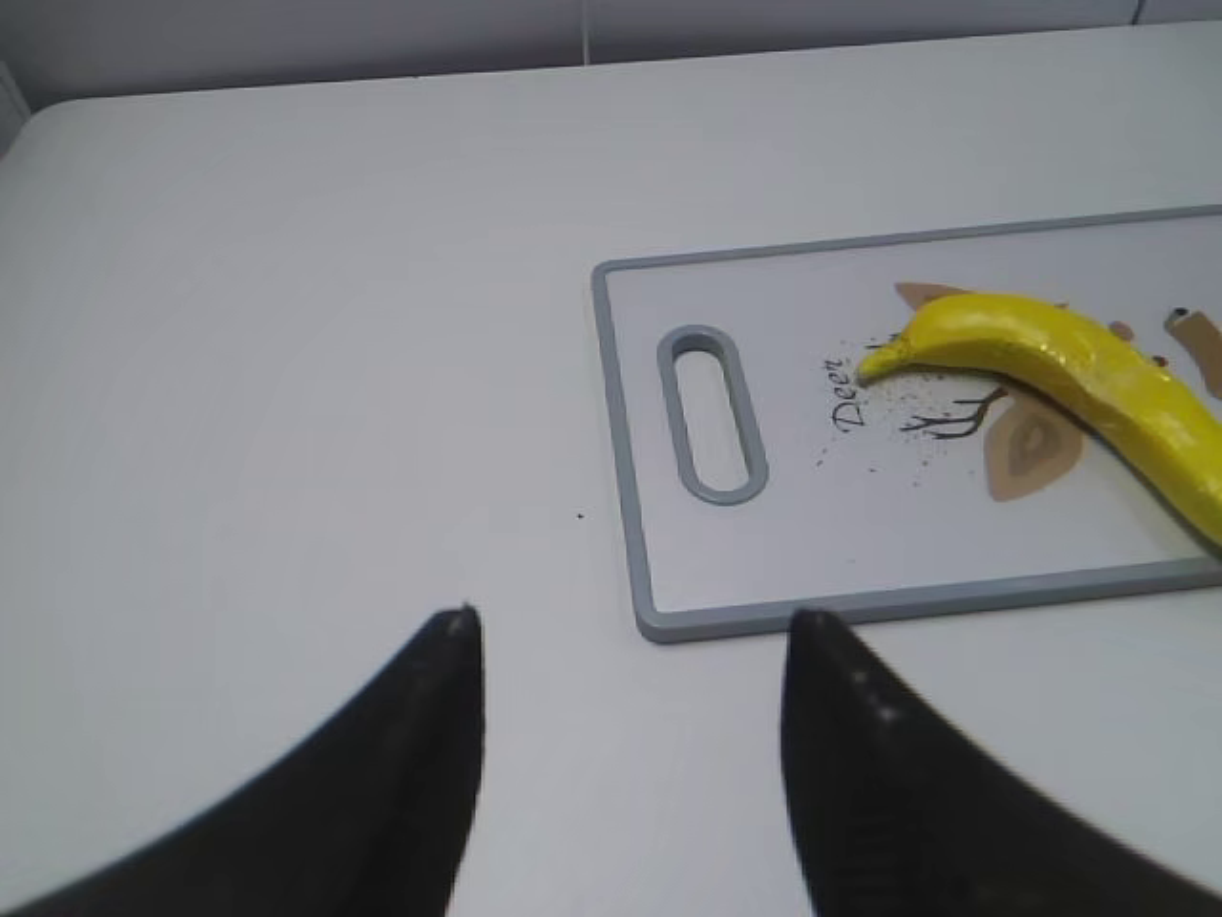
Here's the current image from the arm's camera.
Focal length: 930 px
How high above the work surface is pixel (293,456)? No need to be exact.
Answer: It's 0.00 m up.
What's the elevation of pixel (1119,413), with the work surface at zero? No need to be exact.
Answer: Its height is 0.03 m.
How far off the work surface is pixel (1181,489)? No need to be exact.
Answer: It's 0.02 m up.
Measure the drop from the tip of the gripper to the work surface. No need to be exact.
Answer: I'd estimate 0.23 m.
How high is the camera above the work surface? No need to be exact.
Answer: It's 0.34 m up.
